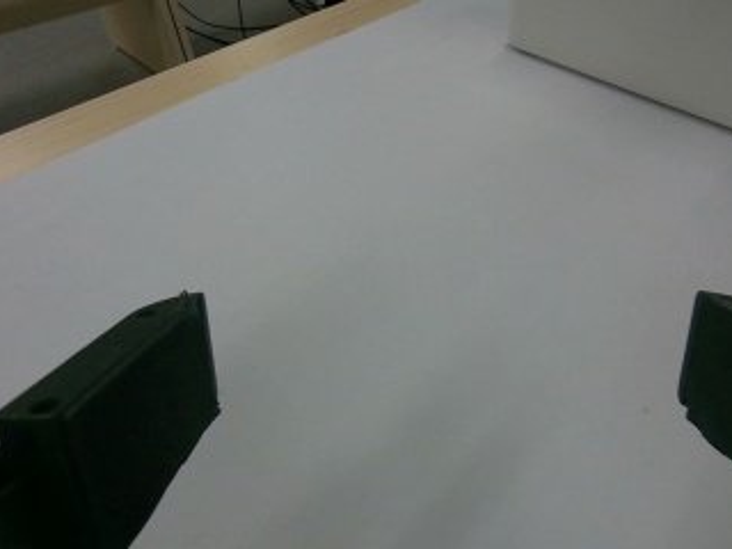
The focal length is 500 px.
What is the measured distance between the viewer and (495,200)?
0.285m

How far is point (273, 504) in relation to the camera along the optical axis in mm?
180

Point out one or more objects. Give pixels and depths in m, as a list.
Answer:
- bin (723, 69): 0.292 m

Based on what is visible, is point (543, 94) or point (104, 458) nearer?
point (104, 458)

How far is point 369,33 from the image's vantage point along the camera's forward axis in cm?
44.3

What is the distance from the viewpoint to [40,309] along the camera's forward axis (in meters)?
0.246

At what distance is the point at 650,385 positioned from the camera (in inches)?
7.96

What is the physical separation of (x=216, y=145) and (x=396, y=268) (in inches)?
6.35

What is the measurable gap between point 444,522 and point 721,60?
12.51 inches

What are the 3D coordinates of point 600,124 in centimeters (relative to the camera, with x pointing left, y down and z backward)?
(-16.4, -10.5, -33.2)

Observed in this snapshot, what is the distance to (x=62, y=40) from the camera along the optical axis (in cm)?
203.0

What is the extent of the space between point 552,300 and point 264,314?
0.455 ft

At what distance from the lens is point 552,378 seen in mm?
207

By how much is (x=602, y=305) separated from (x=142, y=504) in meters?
0.217

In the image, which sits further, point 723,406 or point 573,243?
point 573,243

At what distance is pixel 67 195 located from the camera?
30.3cm

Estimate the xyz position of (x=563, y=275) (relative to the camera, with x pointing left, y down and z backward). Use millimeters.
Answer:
(-101, 1, -245)

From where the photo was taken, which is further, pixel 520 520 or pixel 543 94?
pixel 543 94
